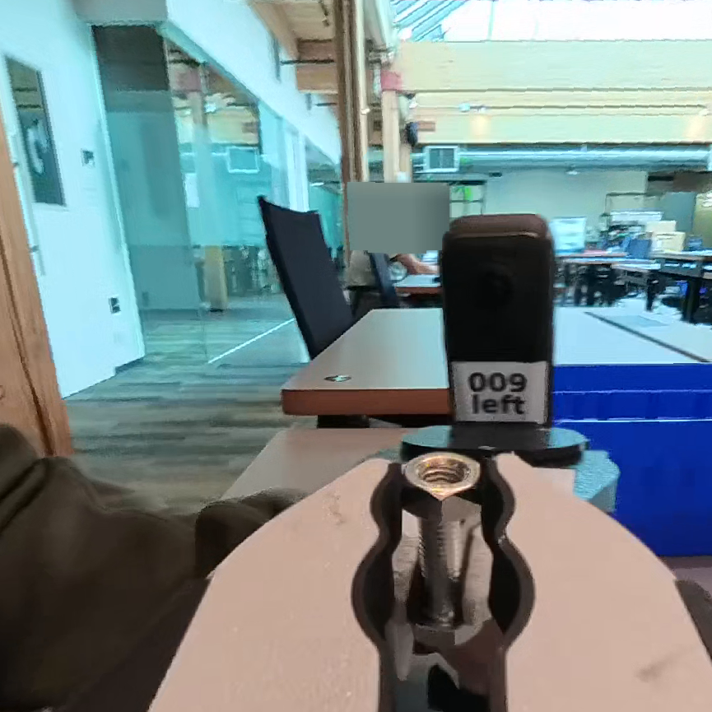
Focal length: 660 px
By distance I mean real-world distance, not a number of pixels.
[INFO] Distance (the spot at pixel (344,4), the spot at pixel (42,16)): 190.6 centimeters
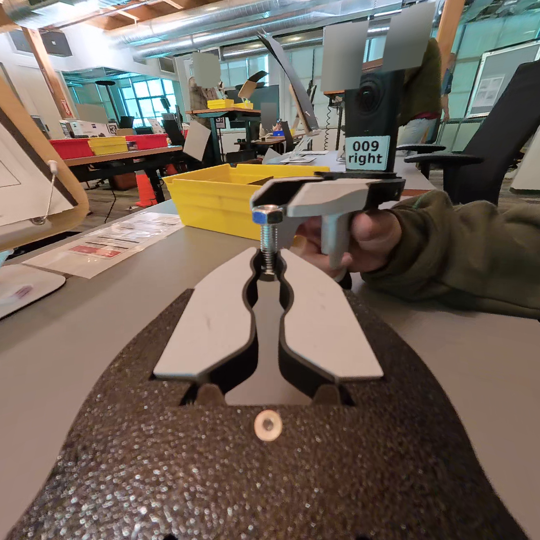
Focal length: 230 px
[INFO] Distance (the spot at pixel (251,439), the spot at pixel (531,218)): 35.0 centimeters
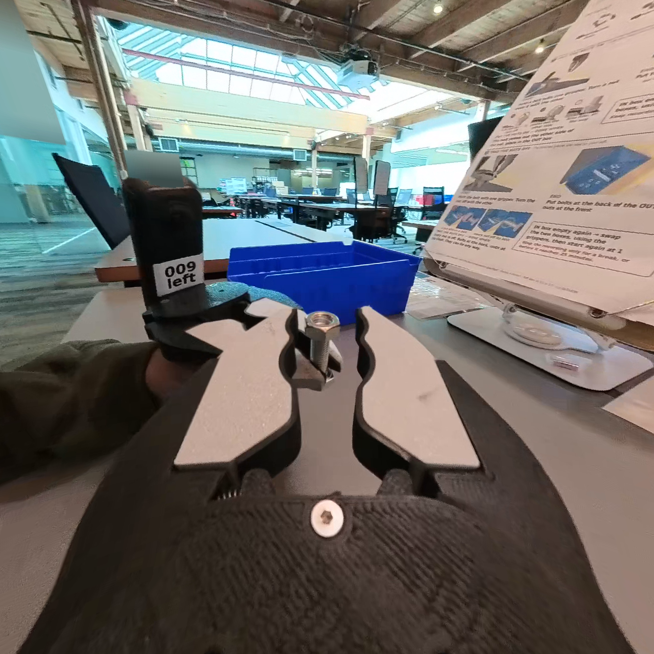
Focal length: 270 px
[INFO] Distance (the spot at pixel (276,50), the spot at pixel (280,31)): 23.3 centimeters
